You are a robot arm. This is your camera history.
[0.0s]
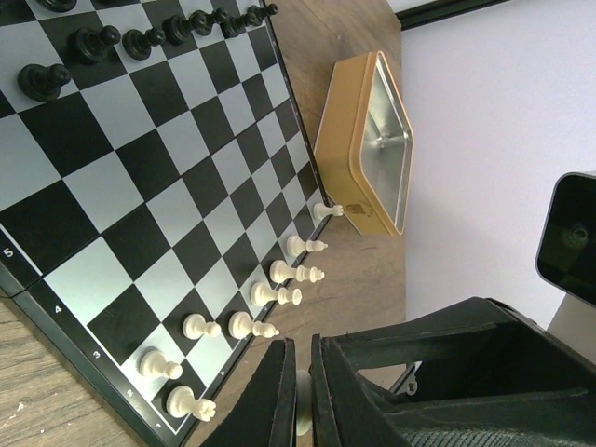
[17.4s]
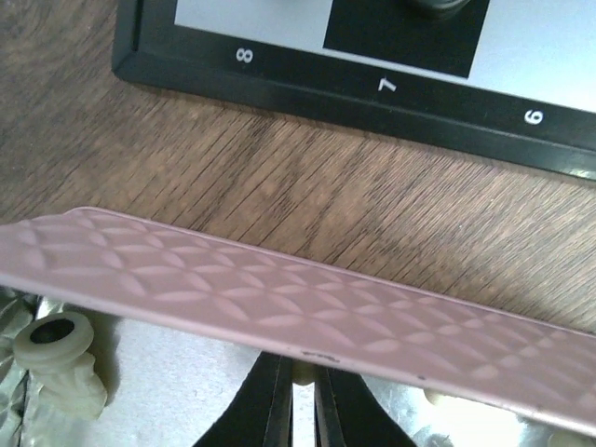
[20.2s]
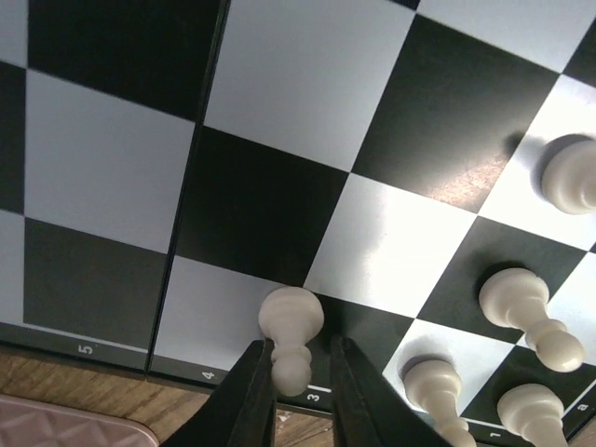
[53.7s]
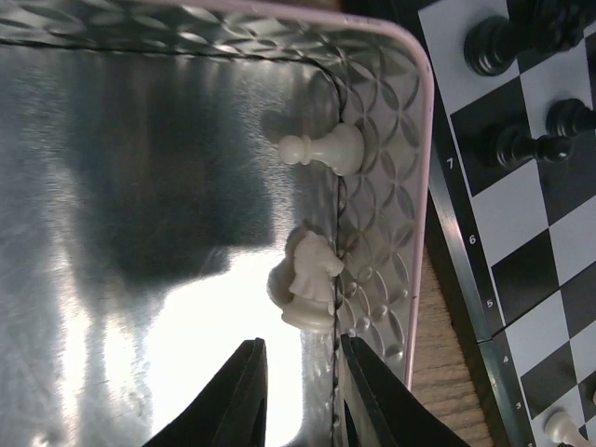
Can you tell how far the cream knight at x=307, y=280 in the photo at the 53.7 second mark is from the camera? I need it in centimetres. Around 12.7 centimetres.
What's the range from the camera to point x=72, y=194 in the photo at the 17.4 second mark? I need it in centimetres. Around 10.4 centimetres.
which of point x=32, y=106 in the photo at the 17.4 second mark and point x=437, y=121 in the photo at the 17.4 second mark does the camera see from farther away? Point x=32, y=106 in the photo at the 17.4 second mark.
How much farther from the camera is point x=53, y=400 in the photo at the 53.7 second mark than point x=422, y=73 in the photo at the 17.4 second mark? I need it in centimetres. 3.5 centimetres.
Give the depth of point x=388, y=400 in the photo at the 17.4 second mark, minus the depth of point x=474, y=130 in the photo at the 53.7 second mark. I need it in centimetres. -2.0 centimetres.
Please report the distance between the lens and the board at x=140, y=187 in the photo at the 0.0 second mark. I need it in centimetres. Around 20.6 centimetres.
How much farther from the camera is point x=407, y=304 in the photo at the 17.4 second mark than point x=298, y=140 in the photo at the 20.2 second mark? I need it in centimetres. 2.1 centimetres.
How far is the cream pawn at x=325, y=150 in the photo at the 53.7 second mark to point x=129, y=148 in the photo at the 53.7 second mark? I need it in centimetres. Around 5.5 centimetres.
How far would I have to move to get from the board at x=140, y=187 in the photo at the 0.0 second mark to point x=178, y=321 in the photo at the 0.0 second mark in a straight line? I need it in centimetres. Around 8.5 centimetres.
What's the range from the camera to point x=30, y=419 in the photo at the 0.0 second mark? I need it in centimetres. Around 17.1 centimetres.
